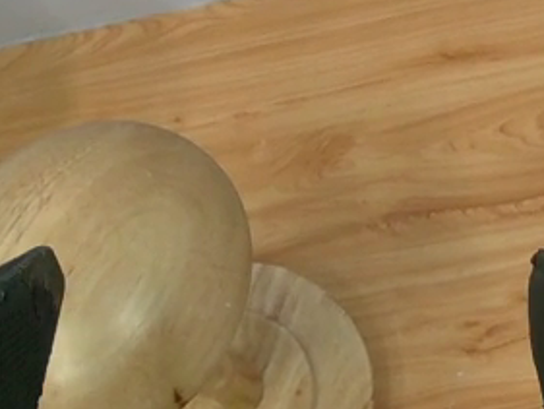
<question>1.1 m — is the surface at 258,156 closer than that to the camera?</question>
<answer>Yes</answer>
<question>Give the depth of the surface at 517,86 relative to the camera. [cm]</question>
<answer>52.3 cm</answer>
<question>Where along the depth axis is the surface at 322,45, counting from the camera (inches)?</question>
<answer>22.5 in</answer>
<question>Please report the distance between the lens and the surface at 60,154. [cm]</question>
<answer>30.1 cm</answer>
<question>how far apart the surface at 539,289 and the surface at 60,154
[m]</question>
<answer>0.203 m</answer>
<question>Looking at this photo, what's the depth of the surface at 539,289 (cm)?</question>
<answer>14.1 cm</answer>
